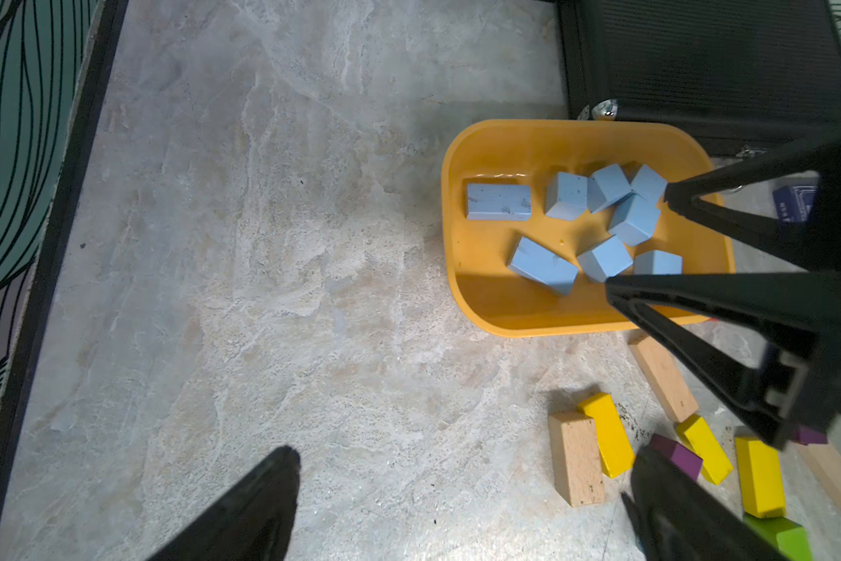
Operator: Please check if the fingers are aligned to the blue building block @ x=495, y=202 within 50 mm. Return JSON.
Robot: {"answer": true}
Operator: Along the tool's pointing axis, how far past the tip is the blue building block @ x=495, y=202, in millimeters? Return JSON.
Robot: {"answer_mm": 241}
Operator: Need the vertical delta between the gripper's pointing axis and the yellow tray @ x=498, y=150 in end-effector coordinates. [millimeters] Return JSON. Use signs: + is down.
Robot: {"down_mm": -38}
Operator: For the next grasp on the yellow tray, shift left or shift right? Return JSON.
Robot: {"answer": "right"}
